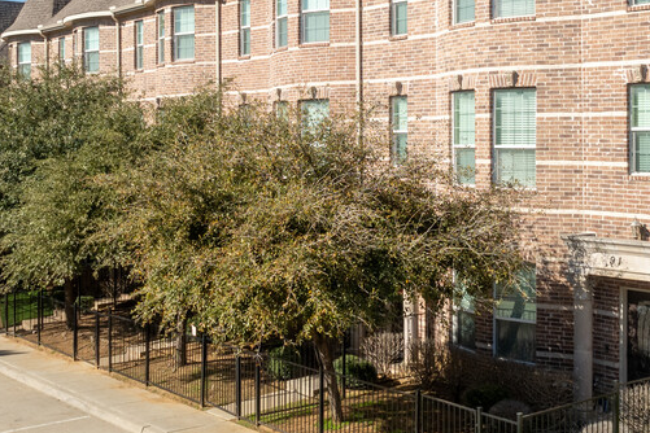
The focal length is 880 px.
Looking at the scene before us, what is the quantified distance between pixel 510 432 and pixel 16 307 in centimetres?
1536

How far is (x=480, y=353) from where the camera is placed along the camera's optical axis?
1748 cm

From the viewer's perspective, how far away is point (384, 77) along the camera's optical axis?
20.5 m

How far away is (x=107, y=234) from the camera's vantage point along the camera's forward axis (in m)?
16.3

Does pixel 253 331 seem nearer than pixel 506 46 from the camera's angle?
Yes

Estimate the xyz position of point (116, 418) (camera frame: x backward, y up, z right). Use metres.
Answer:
(-16.67, -3.67, -3.83)

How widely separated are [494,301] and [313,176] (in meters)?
4.23

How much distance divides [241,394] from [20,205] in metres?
8.25

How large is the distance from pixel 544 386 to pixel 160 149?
29.6 feet

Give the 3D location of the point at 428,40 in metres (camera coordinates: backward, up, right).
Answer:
(-19.33, 3.91, 2.31)

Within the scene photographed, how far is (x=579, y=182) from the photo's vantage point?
15863 mm

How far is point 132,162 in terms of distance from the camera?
18905mm

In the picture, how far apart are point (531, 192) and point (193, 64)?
1436 centimetres

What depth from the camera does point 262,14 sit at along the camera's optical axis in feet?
80.6

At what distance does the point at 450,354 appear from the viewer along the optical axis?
18067 mm

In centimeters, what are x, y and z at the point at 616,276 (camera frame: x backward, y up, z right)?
(-1490, -100, 492)

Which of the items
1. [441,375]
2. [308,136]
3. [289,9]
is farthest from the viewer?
[289,9]

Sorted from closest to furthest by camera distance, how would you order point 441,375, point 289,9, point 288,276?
point 288,276 → point 441,375 → point 289,9

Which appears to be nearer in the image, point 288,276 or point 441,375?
point 288,276

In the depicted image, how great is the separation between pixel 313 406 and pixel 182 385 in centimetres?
334

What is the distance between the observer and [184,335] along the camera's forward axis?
837 inches

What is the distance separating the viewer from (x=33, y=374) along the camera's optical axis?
20092 mm

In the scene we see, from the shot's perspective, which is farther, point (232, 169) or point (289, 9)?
point (289, 9)
